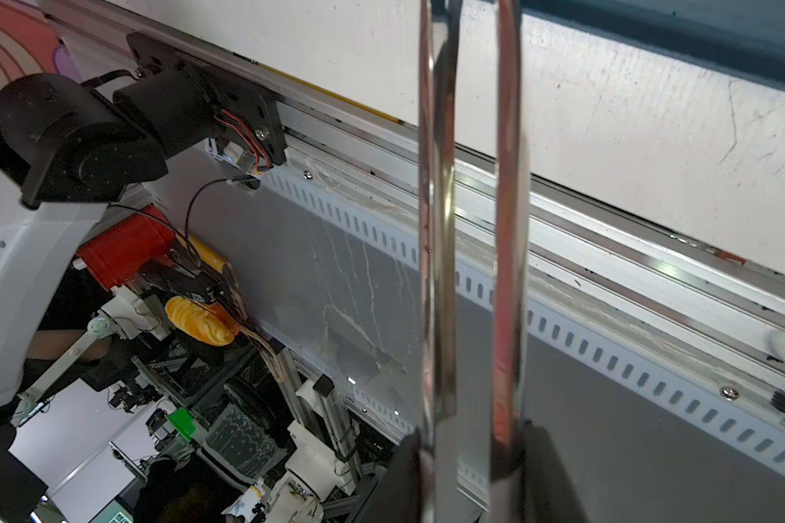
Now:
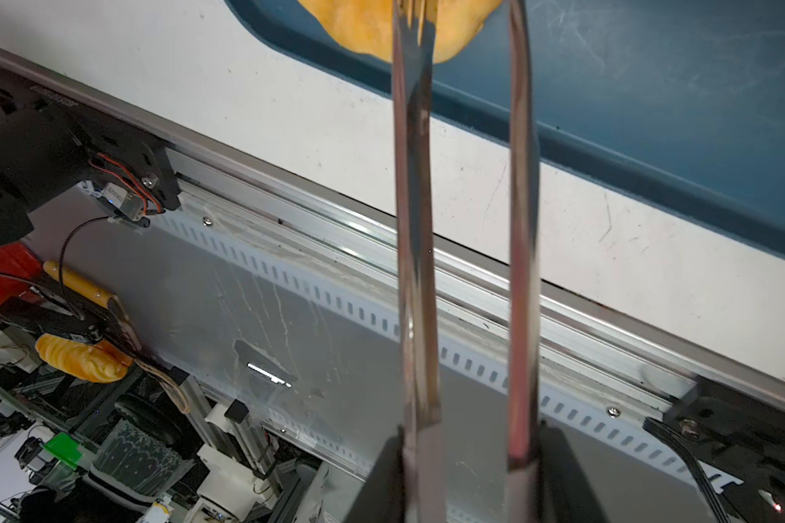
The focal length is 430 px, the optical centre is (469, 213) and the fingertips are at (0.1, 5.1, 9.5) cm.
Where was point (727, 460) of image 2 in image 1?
out of view
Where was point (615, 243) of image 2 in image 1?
[741, 163]
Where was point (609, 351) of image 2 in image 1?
[728, 312]
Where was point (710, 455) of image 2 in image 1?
out of view
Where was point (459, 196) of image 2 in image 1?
[554, 121]
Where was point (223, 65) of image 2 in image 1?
[329, 2]
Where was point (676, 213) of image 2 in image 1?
out of view
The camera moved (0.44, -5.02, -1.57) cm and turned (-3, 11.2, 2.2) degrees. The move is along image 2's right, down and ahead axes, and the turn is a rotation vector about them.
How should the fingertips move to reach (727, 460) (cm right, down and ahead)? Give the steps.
In image 1: out of view, so can't triangulate
Estimated depth: about 27.7 cm
Right of the camera: about 16.7 cm
Down from the camera: about 14.9 cm
From the fingertips = (right, down, depth) - fingertips = (16.7, 14.9, 27.7) - (0.1, 5.1, 9.5) = (16.6, 9.8, 18.2) cm
Would closing now pinch that exact spot? no
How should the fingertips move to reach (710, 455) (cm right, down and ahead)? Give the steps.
In image 1: out of view, so can't triangulate
Estimated depth: about 28.2 cm
Right of the camera: about 15.8 cm
Down from the camera: about 14.9 cm
From the fingertips = (right, down, depth) - fingertips = (15.8, 14.9, 28.2) - (0.1, 5.1, 9.5) = (15.7, 9.8, 18.7) cm
Would closing now pinch that exact spot? no
